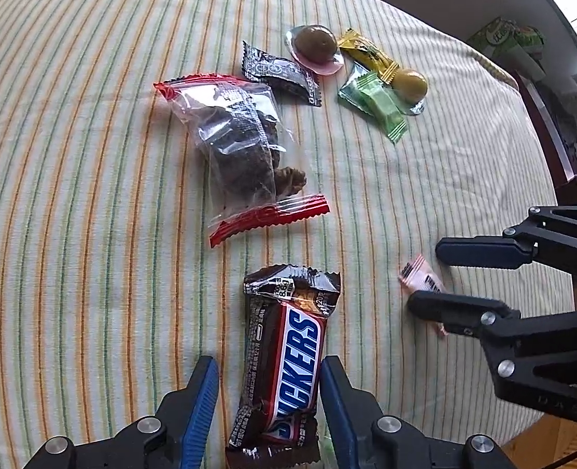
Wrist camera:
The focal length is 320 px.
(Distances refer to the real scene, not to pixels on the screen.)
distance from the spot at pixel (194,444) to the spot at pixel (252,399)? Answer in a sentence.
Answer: Measured point to point, the spot at pixel (194,444) and the spot at pixel (252,399) are 4.1 centimeters apart.
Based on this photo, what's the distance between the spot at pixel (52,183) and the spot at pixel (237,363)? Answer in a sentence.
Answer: The spot at pixel (52,183) and the spot at pixel (237,363) sit about 11.0 centimeters from each other.
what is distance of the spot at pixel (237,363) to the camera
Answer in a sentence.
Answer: From the viewpoint of this photo, the spot at pixel (237,363) is 11.9 centimeters away.
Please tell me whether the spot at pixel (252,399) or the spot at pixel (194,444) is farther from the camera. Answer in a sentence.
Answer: Comparing the spot at pixel (194,444) and the spot at pixel (252,399), the more distant object is the spot at pixel (252,399).
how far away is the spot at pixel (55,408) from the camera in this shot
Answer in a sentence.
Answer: The distance from the camera to the spot at pixel (55,408) is 8.4 centimeters.
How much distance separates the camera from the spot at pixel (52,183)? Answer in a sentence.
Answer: In this image, the depth of the spot at pixel (52,183) is roughly 10.8 centimeters.
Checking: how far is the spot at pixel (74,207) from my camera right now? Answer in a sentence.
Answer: Along the camera's viewing axis, the spot at pixel (74,207) is 10.9 centimeters out.
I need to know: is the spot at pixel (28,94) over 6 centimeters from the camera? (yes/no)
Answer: Yes.
